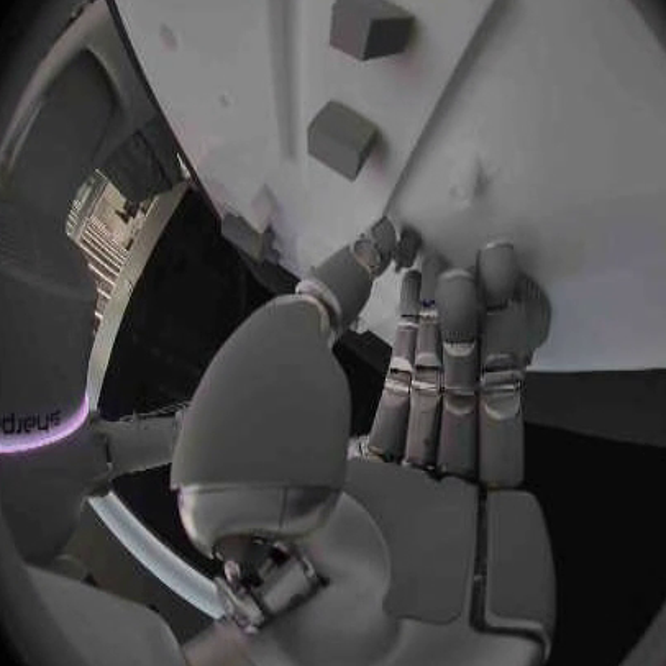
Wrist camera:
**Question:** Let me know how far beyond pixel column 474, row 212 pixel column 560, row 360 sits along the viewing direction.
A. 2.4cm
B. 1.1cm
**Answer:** A

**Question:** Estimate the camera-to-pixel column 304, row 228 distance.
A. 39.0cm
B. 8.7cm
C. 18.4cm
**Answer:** C

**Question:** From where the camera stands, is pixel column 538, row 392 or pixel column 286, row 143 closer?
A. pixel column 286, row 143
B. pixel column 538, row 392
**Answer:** A

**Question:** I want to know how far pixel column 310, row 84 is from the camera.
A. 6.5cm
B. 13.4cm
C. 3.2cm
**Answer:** A

